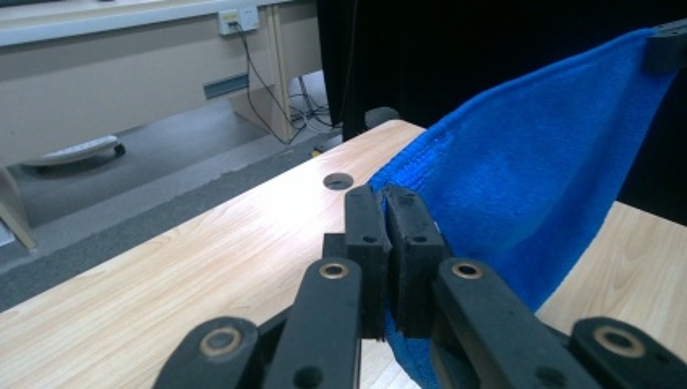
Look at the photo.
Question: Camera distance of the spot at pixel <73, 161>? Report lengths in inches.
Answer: 64 inches

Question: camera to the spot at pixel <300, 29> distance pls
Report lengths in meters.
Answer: 1.65 meters

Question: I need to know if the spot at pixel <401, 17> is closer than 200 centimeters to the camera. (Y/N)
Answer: Y

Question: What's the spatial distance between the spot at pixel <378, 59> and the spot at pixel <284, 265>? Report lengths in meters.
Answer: 1.44 meters

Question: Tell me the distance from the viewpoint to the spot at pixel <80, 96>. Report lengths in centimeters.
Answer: 119 centimeters

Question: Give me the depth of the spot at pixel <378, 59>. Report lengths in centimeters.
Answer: 165 centimeters

